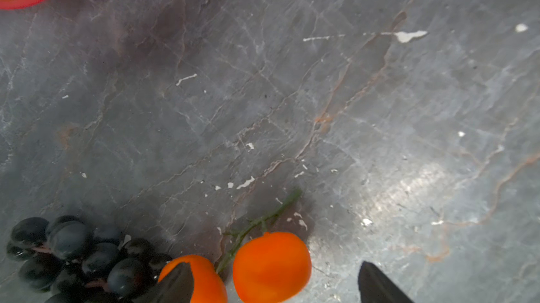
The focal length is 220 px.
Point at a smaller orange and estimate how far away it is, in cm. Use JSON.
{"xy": [273, 260], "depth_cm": 10.8}
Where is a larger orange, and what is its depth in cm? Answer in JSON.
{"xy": [208, 301], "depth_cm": 11.6}
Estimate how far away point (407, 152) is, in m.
0.127
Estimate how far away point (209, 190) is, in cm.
14.5
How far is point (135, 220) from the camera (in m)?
0.154
